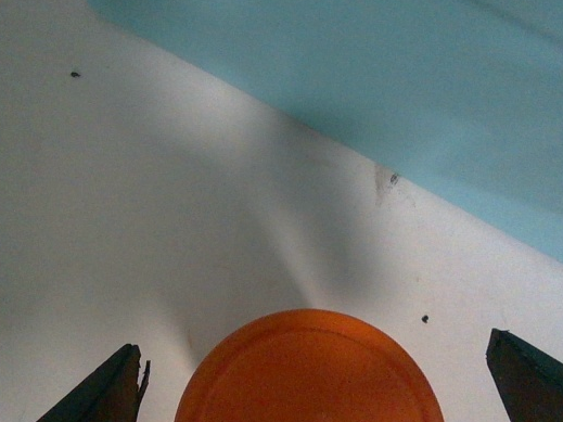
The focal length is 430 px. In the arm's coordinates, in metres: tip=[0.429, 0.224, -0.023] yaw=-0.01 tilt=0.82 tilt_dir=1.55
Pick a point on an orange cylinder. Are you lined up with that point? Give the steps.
Orange cylinder: pixel (310, 416)
Where the gripper would land if it went straight down: (295, 348)
Gap right in the picture ~ 0.000 m
Gap up in the picture ~ -0.013 m
Picture right, in the arm's axes = (cos(yaw), sin(yaw)) = (cos(-0.01), sin(-0.01)) = (1.000, -0.010)
Picture up, in the arm's axes = (-sin(yaw), cos(yaw)) = (0.010, 1.000)
Move = gap right * picture right + gap up * picture up = 0.000 * (1.000, -0.010) + (-0.013) * (0.010, 1.000) = (0.000, -0.013) m
Target = tip + move = (0.429, 0.224) + (0.000, -0.013) = (0.429, 0.211) m
Length of the move = sqrt(0.000**2 + (-0.013)**2) = 0.013 m
Lined up (within 0.02 m)? 0.013 < 0.02, so yes
